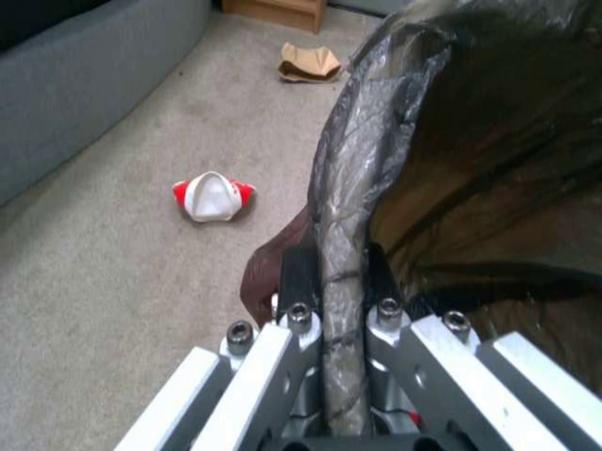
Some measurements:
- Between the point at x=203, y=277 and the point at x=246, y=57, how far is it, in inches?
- 27.8 inches
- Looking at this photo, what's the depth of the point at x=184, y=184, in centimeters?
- 58.9 centimeters
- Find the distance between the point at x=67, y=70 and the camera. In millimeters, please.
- 586 millimeters
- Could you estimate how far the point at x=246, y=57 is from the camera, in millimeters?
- 1030 millimeters
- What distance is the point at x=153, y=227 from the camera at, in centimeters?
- 56.9 centimeters
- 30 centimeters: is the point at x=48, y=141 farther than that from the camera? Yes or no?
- yes
